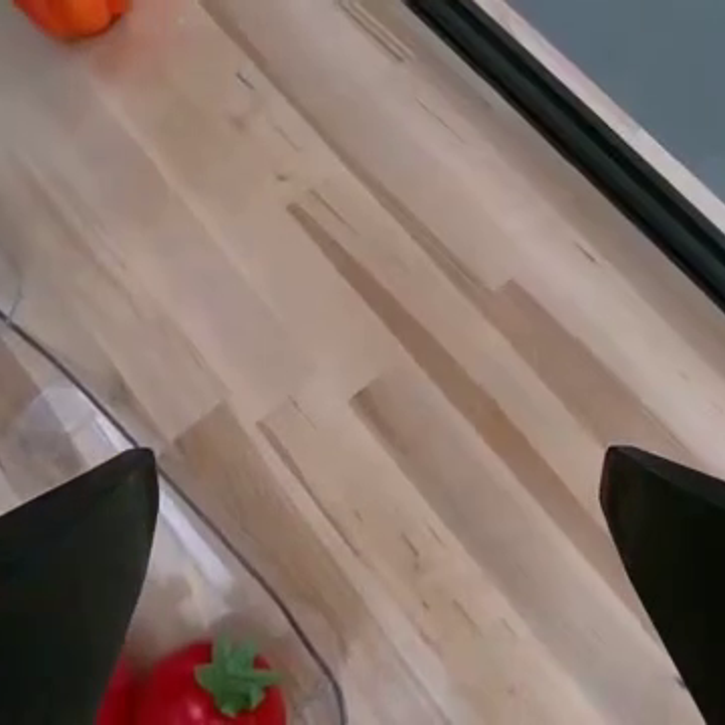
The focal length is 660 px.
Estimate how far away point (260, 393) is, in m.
0.365
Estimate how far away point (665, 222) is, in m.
0.346
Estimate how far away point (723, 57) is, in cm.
124.9
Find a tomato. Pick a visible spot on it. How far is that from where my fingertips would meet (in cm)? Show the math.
Where the fingertips would meet: at (393, 477), depth ≈ 10.9 cm
Tomato: at (212, 683), depth ≈ 27.7 cm
Forward = object depth − fingertip depth = 27.7 − 10.9 = 16.8 cm
Right of the fingertips ≈ -6.1 cm
Down from the fingertips ≈ 11.7 cm
Distance = √(forward² + right² + down²) = √(16.8² + (-6.1)² + 11.7²) = 21.4 cm
